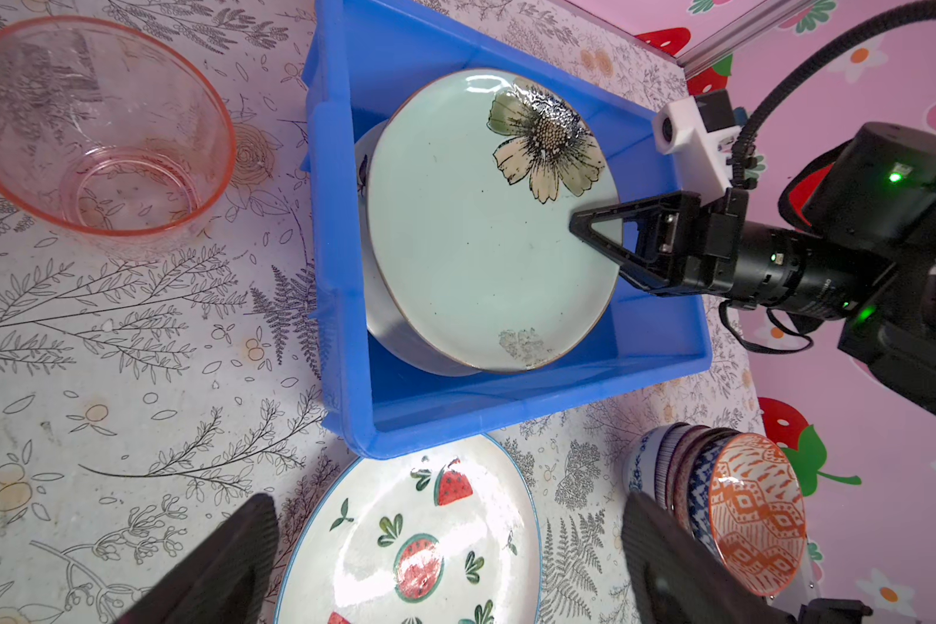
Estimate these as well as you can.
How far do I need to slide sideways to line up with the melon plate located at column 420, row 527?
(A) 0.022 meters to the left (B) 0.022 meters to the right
A
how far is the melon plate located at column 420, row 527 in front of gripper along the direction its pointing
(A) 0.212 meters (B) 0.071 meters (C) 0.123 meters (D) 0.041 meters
C
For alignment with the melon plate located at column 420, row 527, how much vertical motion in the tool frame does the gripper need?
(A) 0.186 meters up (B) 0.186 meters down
B
